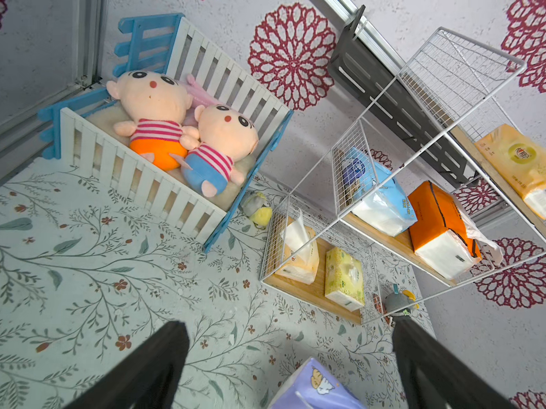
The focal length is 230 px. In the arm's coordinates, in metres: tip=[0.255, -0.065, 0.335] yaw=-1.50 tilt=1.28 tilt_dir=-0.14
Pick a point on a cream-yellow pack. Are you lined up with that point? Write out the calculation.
Cream-yellow pack: at (536, 173)
Going straight down, the gripper lands at: (144, 396)
Offset right in the image: about 0.331 m
Offset up in the image: about 0.215 m
Image right, in the arm's axes = (cos(yaw), sin(yaw)) = (cos(-1.50), sin(-1.50)) = (0.071, -0.997)
Image up, in the arm's axes = (-sin(yaw), cos(yaw)) = (0.997, 0.071)
Move = offset right * image right + offset up * image up = 0.331 * (0.071, -0.997) + 0.215 * (0.997, 0.071) = (0.238, -0.315) m
Goal = tip + move = (0.255, -0.065) + (0.238, -0.315) = (0.493, -0.380) m
Distance to move = sqrt(0.238^2 + (-0.315)^2) = 0.395 m
Lined up (within 0.02 m)? 0.395 >= 0.02, so no
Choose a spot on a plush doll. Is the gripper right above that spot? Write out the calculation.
Plush doll: at (156, 100)
Going straight down, the gripper lands at: (144, 396)
Offset right in the image: about -0.151 m (measured parallel to the ground, though from here the point appears right of the landing spot)
Offset up in the image: about 0.359 m
Image right, in the arm's axes = (cos(yaw), sin(yaw)) = (cos(-1.50), sin(-1.50)) = (0.071, -0.997)
Image up, in the arm's axes = (-sin(yaw), cos(yaw)) = (0.997, 0.071)
Move = offset right * image right + offset up * image up = -0.151 * (0.071, -0.997) + 0.359 * (0.997, 0.071) = (0.347, 0.176) m
Goal = tip + move = (0.255, -0.065) + (0.347, 0.176) = (0.602, 0.111) m
Distance to move = sqrt(0.347^2 + 0.176^2) = 0.389 m
Lined up (within 0.02 m)? 0.389 >= 0.02, so no
